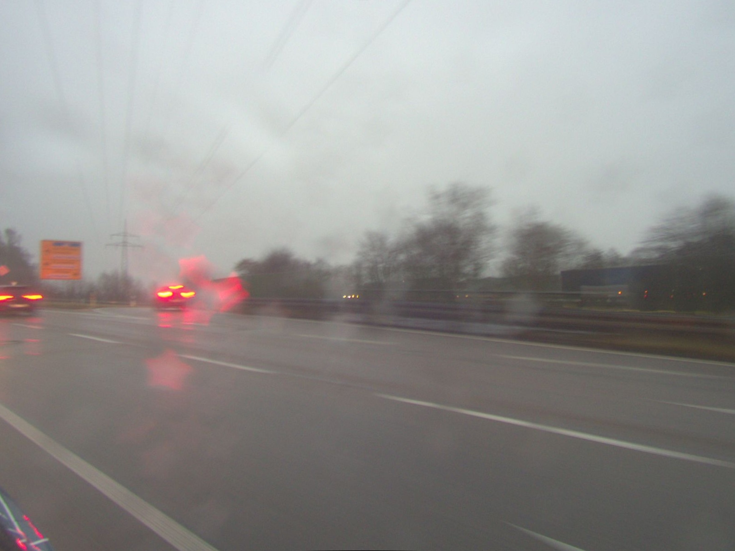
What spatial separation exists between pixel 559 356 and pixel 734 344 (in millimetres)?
3147

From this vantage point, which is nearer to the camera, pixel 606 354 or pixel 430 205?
pixel 606 354

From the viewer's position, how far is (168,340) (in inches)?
467

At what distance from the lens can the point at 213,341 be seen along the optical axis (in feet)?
37.1

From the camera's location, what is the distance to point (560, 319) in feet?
35.8

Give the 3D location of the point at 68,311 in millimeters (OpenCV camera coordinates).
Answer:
(-16403, 1934, 25089)

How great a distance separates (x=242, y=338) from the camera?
11892 mm

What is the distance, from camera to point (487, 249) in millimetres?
35391

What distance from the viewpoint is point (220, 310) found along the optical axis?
25.7m

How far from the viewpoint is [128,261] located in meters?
35.2

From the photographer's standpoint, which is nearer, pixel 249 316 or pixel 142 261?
pixel 249 316

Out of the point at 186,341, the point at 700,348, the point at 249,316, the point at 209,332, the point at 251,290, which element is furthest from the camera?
the point at 251,290

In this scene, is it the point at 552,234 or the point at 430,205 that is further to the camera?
the point at 430,205

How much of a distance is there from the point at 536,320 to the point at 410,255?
28836mm

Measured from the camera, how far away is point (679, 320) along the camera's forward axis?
361 inches

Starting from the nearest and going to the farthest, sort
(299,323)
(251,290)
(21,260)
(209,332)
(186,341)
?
(186,341)
(209,332)
(299,323)
(251,290)
(21,260)

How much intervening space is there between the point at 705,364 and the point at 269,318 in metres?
15.2

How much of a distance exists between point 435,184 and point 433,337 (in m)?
25.7

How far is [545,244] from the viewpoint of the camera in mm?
33055

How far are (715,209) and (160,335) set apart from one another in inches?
1595

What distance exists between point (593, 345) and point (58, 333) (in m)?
14.7

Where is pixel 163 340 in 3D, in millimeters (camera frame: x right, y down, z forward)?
(-5273, 1619, 11807)

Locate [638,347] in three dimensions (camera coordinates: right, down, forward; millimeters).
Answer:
(5440, 1414, 9240)
